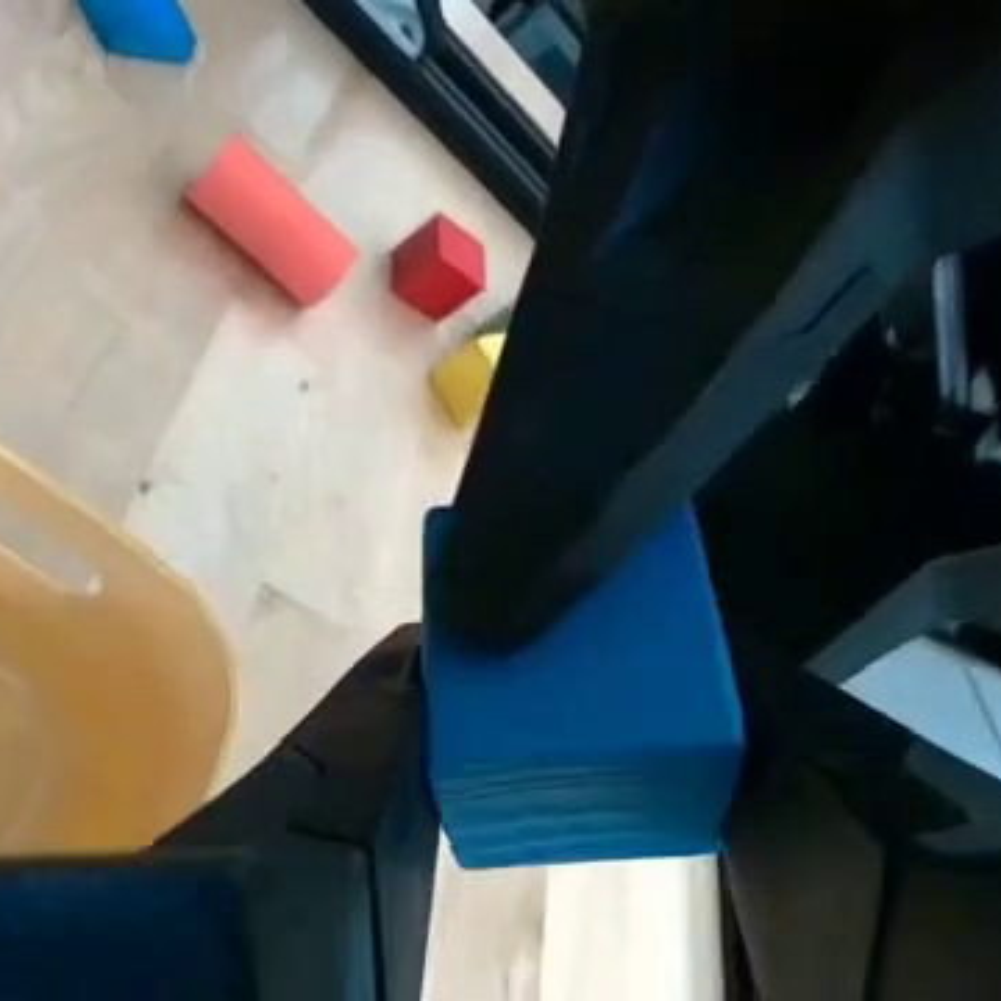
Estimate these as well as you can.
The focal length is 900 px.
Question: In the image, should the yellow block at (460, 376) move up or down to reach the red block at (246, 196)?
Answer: up

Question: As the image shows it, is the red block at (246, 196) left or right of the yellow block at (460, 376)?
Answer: left

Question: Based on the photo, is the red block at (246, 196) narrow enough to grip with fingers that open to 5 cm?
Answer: yes

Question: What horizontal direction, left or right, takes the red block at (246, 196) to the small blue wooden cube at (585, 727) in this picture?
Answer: right

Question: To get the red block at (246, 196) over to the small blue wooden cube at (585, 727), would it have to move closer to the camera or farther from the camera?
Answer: closer

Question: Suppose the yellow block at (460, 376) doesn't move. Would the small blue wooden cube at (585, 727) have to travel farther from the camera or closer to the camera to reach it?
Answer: farther

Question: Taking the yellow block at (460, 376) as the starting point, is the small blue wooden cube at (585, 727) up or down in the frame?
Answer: down

